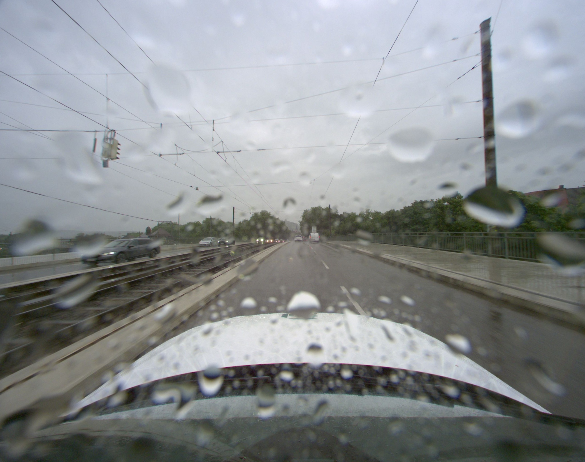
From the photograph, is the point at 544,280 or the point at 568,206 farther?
the point at 568,206

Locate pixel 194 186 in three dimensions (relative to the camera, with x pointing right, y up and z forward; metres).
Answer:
(-12.38, 5.15, 26.64)

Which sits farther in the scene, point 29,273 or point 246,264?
point 29,273

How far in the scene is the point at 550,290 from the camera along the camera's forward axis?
15.8ft

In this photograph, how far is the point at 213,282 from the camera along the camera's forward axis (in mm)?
6007

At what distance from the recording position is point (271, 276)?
771 centimetres

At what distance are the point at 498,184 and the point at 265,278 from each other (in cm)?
1177

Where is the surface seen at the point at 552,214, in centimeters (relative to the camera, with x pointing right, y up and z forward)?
(3374, 198, 2889)

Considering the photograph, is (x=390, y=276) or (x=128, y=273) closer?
(x=390, y=276)

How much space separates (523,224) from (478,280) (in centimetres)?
3246

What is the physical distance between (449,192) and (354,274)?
54398 millimetres

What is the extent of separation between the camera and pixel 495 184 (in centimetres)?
1050

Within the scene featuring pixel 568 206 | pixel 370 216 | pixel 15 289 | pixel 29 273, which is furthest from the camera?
pixel 370 216

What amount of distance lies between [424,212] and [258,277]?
63061mm

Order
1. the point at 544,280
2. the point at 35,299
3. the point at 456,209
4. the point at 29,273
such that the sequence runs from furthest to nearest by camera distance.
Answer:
the point at 456,209 → the point at 29,273 → the point at 544,280 → the point at 35,299

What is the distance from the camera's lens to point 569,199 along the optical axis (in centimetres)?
4142

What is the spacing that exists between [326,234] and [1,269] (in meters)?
73.0

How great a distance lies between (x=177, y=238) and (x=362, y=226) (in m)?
57.4

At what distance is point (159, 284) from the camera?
22.1 feet

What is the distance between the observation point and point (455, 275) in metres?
6.66

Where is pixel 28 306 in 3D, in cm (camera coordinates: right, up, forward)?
(-548, -154, 447)

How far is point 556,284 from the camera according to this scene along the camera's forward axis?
538cm

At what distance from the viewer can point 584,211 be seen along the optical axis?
3192 centimetres
